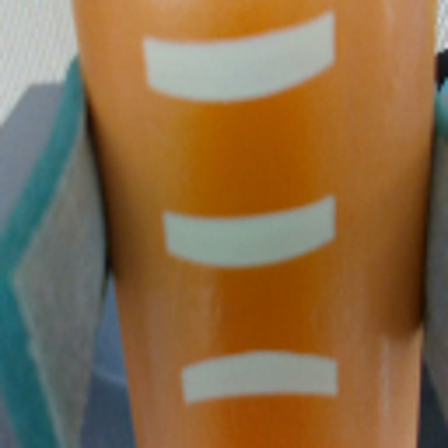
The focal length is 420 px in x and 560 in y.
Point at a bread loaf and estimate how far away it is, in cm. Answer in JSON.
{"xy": [246, 211], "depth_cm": 6.3}
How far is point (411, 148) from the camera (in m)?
0.069
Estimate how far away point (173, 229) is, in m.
0.066
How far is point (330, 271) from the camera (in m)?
0.068
